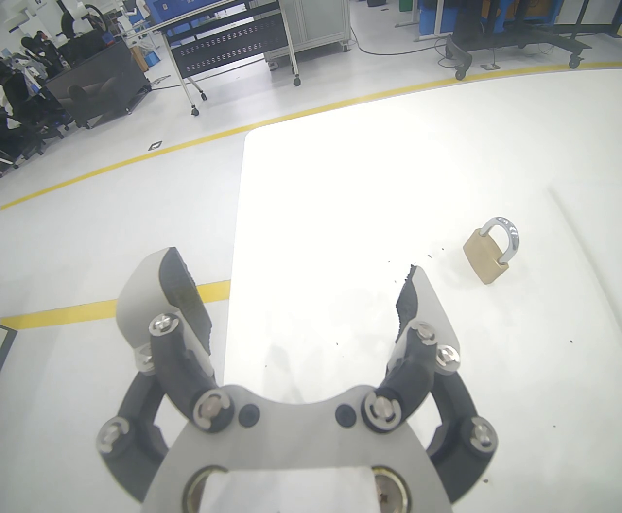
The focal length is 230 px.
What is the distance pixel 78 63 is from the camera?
259.0 cm

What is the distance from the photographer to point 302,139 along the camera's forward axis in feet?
1.31

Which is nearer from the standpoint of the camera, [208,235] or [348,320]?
[348,320]

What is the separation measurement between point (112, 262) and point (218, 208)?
742 millimetres

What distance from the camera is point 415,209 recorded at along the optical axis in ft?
0.92

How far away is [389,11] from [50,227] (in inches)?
197.08

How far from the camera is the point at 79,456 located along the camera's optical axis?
80.6 cm

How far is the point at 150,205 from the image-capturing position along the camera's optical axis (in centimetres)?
163.9

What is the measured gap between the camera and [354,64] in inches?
88.52

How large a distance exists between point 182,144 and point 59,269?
1.37 metres

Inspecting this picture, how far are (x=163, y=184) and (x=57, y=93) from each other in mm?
2834

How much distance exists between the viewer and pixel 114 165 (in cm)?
214.3

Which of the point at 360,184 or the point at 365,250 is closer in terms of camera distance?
the point at 365,250

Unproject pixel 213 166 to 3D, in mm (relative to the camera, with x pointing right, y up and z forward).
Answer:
(-667, 686, 1737)

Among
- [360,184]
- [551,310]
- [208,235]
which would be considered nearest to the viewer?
[551,310]

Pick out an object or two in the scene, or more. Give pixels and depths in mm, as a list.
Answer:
- padlock (489, 255): 218 mm
- black perforated panel (219, 46): 1965 mm

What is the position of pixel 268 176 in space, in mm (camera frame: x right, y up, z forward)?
(-51, 127, 363)

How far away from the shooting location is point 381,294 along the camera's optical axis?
0.23 metres
